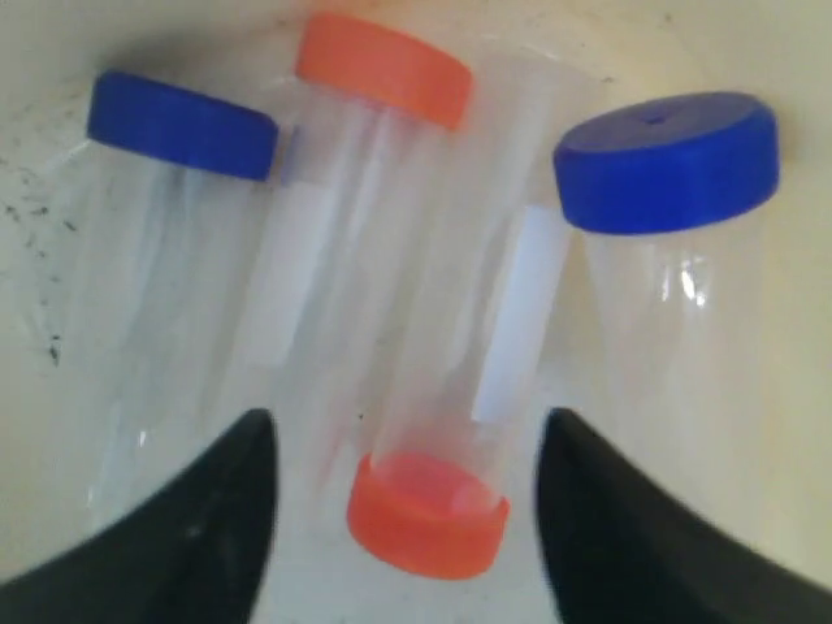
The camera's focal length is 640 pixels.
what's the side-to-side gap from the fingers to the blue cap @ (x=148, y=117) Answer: 4.5 cm to the left
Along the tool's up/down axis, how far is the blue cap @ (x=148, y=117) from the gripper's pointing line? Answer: 6.0 cm up
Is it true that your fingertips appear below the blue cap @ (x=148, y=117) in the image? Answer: yes
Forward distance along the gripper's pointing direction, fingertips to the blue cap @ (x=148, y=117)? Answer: approx. 1.4 cm
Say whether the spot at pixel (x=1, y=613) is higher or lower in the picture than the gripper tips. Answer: lower
